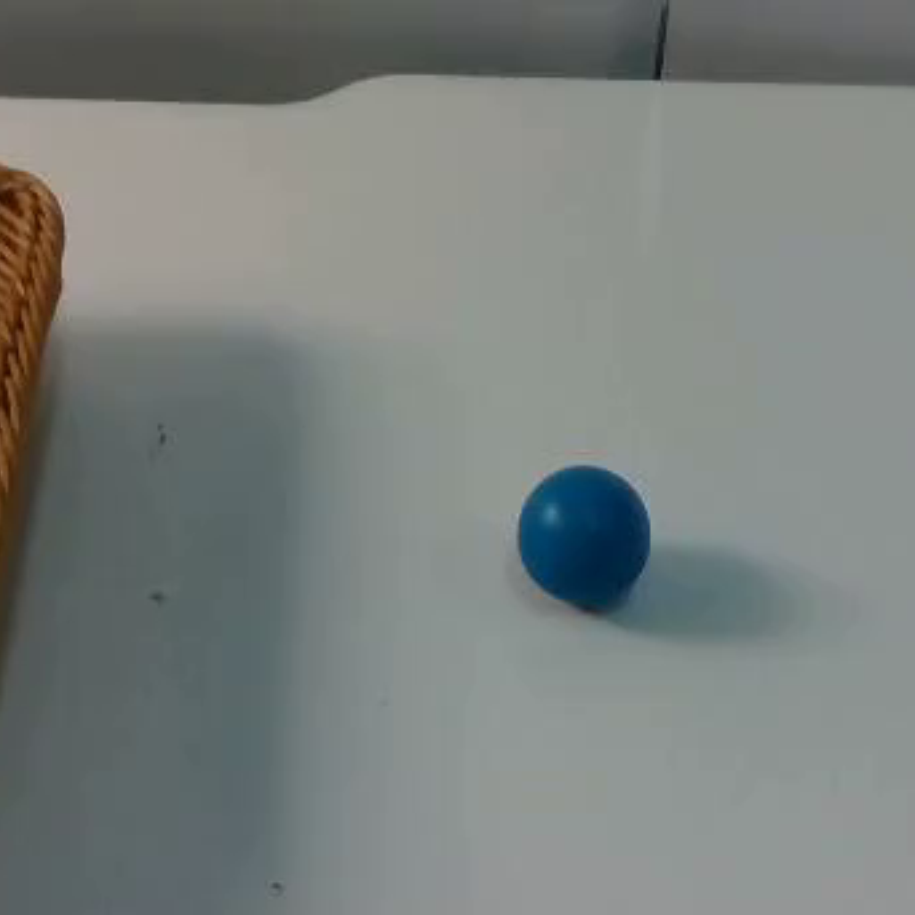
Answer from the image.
Query: To grasp the small blue ball, what opening width is needed? Round it. Answer in a sentence.
Result: I'd estimate 4 cm.
